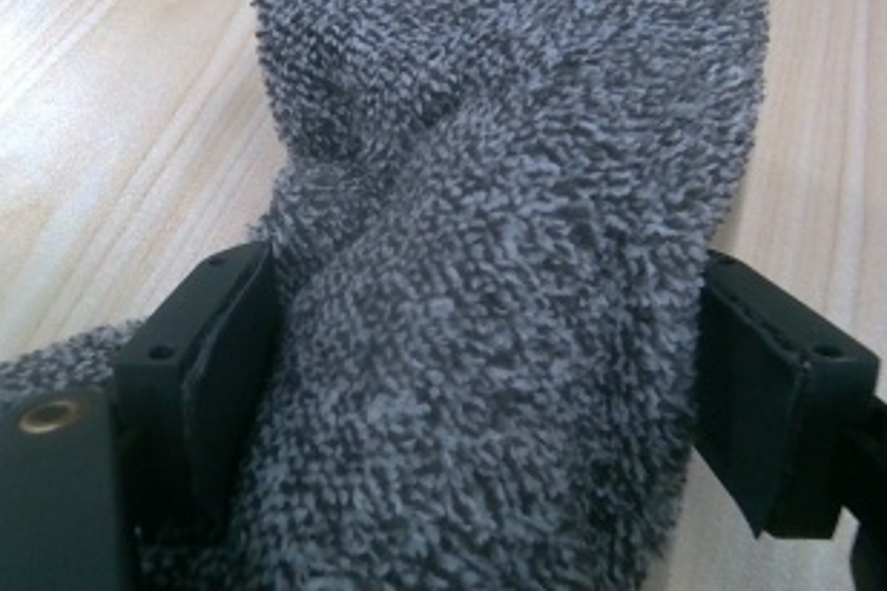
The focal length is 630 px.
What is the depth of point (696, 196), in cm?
7.8
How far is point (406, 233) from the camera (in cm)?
7.9
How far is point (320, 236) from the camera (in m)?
0.096
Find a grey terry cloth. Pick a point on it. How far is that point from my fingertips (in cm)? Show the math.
Where the fingertips would meet: at (458, 288), depth ≈ 11.4 cm
Grey terry cloth: at (518, 93), depth ≈ 8.4 cm
Ahead = object depth - fingertip depth = 8.4 - 11.4 = -3.0 cm
Right of the fingertips ≈ 0.6 cm
Down from the fingertips ≈ -2.8 cm
Total distance = sqrt(ahead^2 + right^2 + down^2) = sqrt((-3.0)^2 + 0.6^2 + (-2.8)^2) = 4.1 cm
